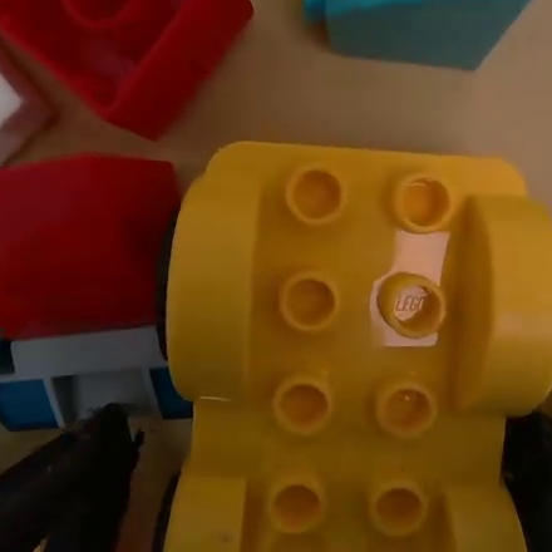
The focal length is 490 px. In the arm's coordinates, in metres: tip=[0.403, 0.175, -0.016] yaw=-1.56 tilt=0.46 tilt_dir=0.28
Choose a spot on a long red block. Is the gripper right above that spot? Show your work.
Long red block: at (45, 247)
Where the gripper would land: (314, 433)
Gap right in the picture: about -0.038 m
Gap up in the picture: about 0.036 m
Picture right, in the arm's axes = (cos(yaw), sin(yaw)) = (cos(-1.56), sin(-1.56)) = (0.011, -1.000)
Picture up, in the arm's axes = (-sin(yaw), cos(yaw)) = (1.000, 0.011)
Move = gap right * picture right + gap up * picture up = -0.038 * (0.011, -1.000) + 0.036 * (1.000, 0.011) = (0.036, 0.038) m
Target = tip + move = (0.403, 0.175) + (0.036, 0.038) = (0.439, 0.213) m
Length of the move = sqrt(0.036^2 + 0.038^2) = 0.052 m
Lined up (within 0.02 m)? 0.052 >= 0.02, so no
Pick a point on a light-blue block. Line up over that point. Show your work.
Light-blue block: at (424, 6)
Where the gripper would land: (314, 433)
Gap right in the picture: about 0.021 m
Gap up in the picture: about 0.073 m
Picture right, in the arm's axes = (cos(yaw), sin(yaw)) = (cos(-1.56), sin(-1.56)) = (0.011, -1.000)
Picture up, in the arm's axes = (-sin(yaw), cos(yaw)) = (1.000, 0.011)
Move = gap right * picture right + gap up * picture up = 0.021 * (0.011, -1.000) + 0.073 * (1.000, 0.011) = (0.073, -0.020) m
Target = tip + move = (0.403, 0.175) + (0.073, -0.020) = (0.476, 0.155) m
Length of the move = sqrt(0.073^2 + (-0.020)^2) = 0.076 m
Lined up already (within 0.02 m)? 0.076 >= 0.02, so no
